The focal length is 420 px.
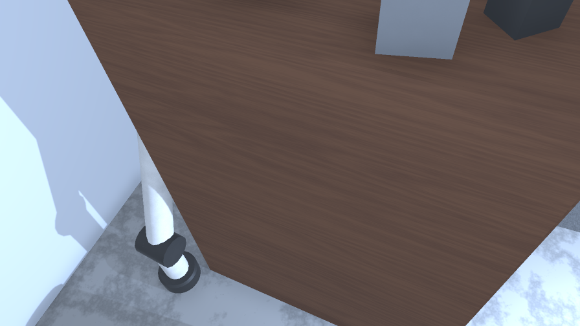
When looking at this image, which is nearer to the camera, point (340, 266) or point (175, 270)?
point (340, 266)

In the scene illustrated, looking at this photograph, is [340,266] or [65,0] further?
[65,0]

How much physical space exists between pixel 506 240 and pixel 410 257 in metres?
0.11

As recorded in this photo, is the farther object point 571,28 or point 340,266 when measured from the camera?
point 340,266

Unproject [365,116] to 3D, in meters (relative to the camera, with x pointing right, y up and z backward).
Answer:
(0.056, 0.035, -0.310)

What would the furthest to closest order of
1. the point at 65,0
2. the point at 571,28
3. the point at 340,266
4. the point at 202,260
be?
the point at 202,260 > the point at 65,0 > the point at 340,266 > the point at 571,28

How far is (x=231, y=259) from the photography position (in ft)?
2.32

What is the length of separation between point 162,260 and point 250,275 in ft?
0.50

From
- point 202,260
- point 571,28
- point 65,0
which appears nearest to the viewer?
point 571,28

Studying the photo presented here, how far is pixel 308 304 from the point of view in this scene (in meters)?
0.72

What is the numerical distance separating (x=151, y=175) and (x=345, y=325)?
40.7cm

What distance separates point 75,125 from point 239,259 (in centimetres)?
37.7

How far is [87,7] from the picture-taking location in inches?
13.95

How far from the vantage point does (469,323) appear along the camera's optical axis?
72.4 centimetres

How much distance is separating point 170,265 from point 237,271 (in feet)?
0.39

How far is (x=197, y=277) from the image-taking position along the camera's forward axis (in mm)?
792

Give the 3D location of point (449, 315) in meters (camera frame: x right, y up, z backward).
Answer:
(0.194, -0.187, -0.509)

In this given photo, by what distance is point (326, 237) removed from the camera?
19.27 inches

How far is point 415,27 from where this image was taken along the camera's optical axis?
0.859ft

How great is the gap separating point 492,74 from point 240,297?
0.64m

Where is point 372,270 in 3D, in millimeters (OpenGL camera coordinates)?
(100, -130, -505)

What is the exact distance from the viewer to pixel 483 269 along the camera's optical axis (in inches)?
15.68

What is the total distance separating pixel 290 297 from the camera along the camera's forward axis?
0.72m
